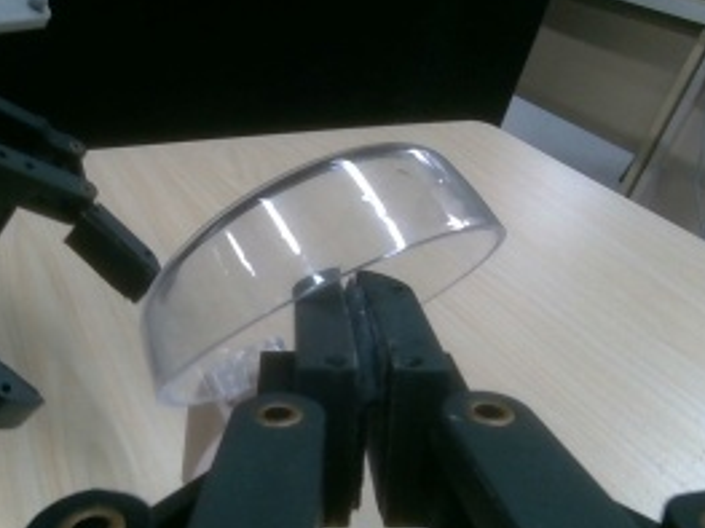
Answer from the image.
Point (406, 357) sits 8.0 cm from the camera.
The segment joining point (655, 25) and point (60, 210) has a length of 179.3 cm.
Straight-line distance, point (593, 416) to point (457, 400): 28.5 cm.
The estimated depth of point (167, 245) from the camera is 37.8 cm.
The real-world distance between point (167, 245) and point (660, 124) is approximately 165.9 cm.
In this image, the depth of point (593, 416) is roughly 32.7 cm.
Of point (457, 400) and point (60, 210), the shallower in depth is point (457, 400).
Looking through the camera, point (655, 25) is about 164.4 cm away.
